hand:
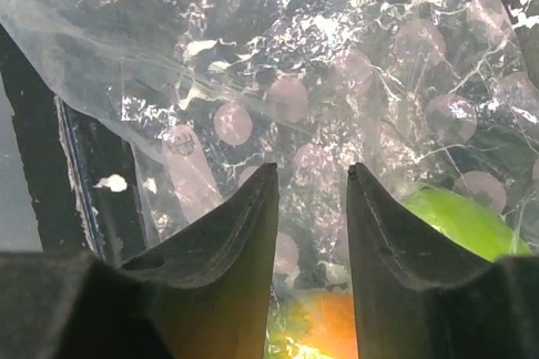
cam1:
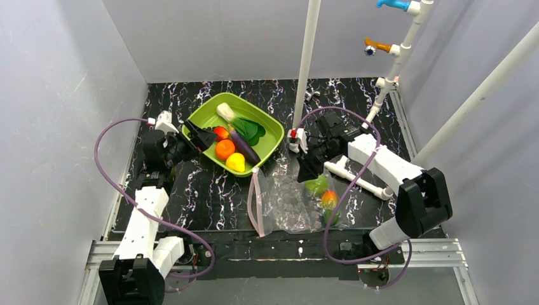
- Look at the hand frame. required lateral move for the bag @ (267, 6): left
